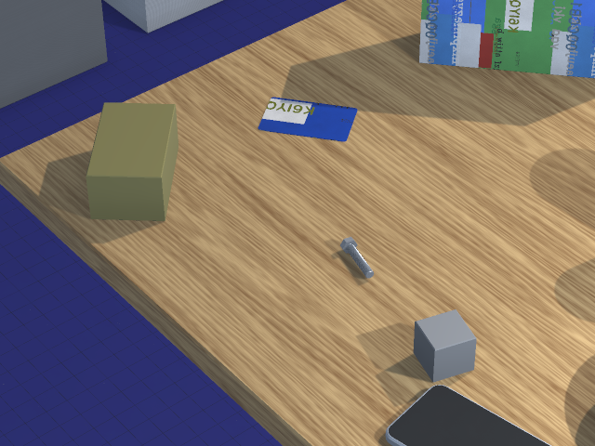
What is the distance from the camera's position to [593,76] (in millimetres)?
1636

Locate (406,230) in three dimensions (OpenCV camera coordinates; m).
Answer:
(0.096, 0.007, 1.465)

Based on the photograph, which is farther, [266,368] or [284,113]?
[284,113]

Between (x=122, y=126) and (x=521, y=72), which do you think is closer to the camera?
(x=122, y=126)

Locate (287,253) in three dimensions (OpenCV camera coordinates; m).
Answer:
(-0.008, 0.026, 1.444)

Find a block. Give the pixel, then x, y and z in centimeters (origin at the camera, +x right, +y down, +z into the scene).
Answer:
(444,346), at (11.5, 9.6, 130.3)

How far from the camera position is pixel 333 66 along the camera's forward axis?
5.443 ft

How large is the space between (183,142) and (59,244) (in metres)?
1.368

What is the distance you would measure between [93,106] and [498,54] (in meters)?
1.674

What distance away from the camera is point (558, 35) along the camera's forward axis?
5.292 ft

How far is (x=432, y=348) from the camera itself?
4.274ft

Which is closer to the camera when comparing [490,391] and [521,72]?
[490,391]

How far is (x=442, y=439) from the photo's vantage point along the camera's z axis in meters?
1.265

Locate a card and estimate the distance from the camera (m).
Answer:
[308,119], 1.591 m

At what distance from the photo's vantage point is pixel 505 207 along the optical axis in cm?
148.8

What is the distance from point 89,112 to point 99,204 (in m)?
1.744

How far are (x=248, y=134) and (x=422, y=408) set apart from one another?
391mm

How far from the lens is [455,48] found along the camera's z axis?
1.643 m

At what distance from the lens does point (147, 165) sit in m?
1.459
